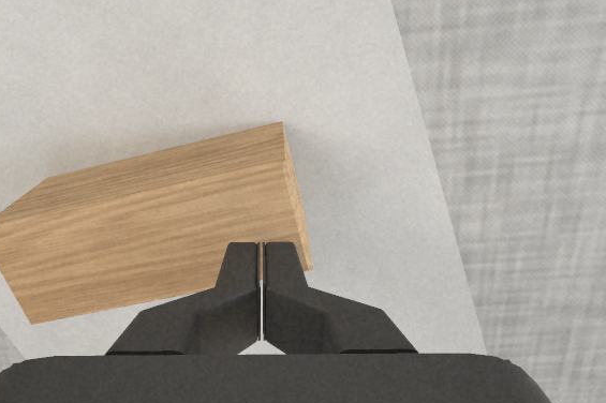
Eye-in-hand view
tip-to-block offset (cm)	left by 3.8; up by 1.0; forward by 1.1
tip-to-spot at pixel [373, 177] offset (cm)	right by 5.1; up by 0.8; forward by 5.7
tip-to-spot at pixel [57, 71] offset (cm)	left by 8.5; up by 5.5; forward by 6.1
